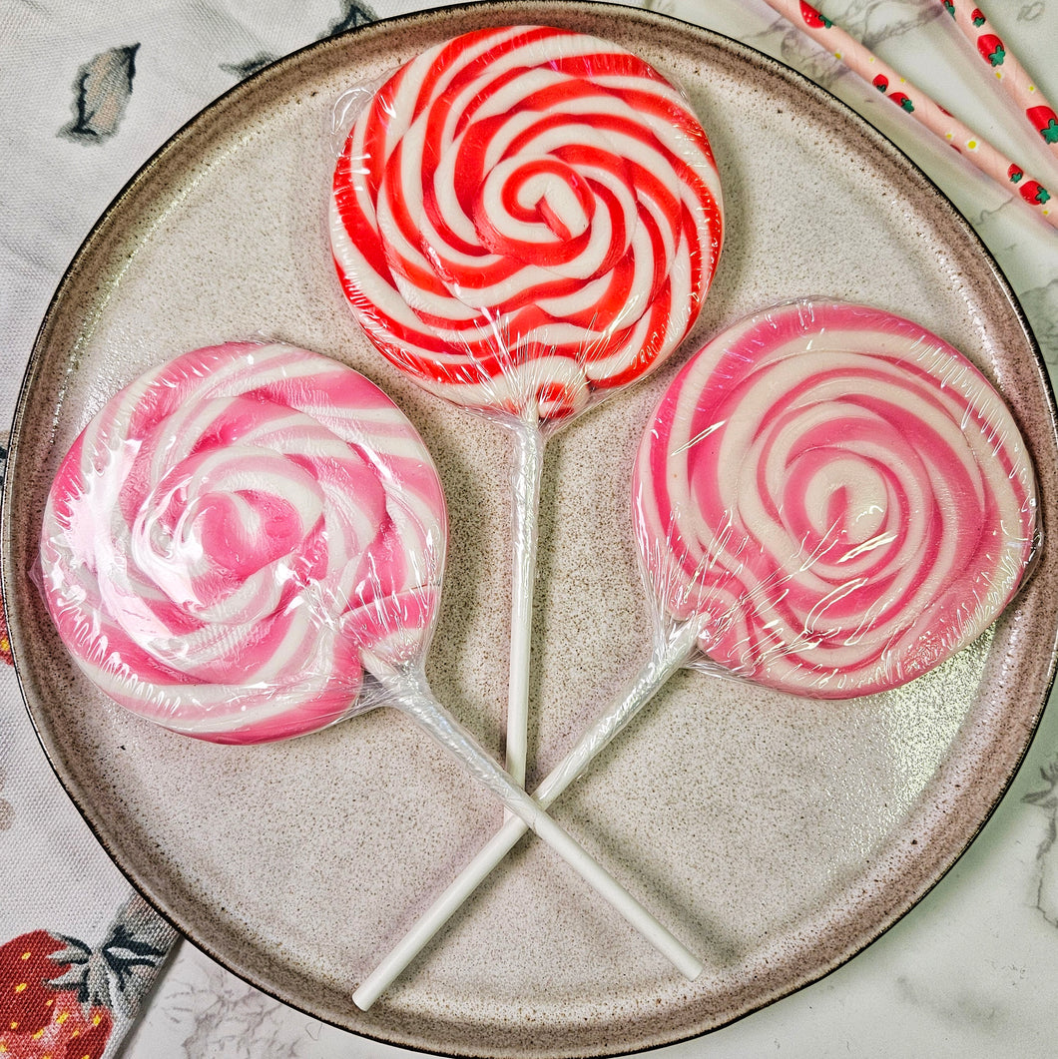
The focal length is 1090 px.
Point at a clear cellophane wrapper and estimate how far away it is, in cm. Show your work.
Location: (832, 502)
Opposite edges: (636, 515), (1036, 489)
Size in the image = √((1036 − 636)² + (515 − 489)²) = 401 px
Physical size ≈ 8.8 cm
Distance from the camera = focal length × physical size / size in the image = 1090 × 8.8 / 401 = 23.9 cm
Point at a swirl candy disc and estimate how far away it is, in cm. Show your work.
Location: (244, 542)
Opposite edges: (69, 647), (418, 437)
Size in the image = √((418 − 69)² + (647 − 437)²) = 407 px
Physical size ≈ 8.7 cm
Distance from the camera = focal length × physical size / size in the image = 1090 × 8.7 / 407 = 23.3 cm
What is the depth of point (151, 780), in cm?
25.4
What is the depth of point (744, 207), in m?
0.261
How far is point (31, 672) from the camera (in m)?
0.247
